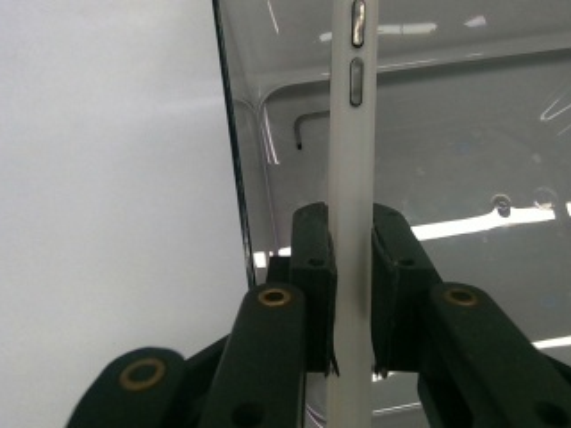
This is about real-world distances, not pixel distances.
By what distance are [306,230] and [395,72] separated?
0.146 meters

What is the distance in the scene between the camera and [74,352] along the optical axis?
175 millimetres

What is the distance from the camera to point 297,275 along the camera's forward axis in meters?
0.078

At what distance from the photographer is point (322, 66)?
0.672 feet

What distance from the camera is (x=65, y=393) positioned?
171 mm

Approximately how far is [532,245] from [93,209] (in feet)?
0.697

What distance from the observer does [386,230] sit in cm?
9.1

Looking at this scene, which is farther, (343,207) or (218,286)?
(218,286)

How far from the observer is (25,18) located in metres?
0.219

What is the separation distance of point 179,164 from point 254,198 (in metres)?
0.042

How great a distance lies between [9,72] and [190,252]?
0.140 metres

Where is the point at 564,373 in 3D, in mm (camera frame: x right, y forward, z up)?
(45, 60, -26)

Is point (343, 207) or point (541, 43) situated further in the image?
point (541, 43)

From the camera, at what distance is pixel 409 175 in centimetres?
19.0

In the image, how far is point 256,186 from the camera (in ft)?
0.622

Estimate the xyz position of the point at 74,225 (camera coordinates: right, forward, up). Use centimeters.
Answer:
(-10.1, 18.9, -0.6)

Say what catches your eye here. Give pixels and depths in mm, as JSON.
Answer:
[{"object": "slim white phone", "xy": [352, 134], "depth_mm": 93}]
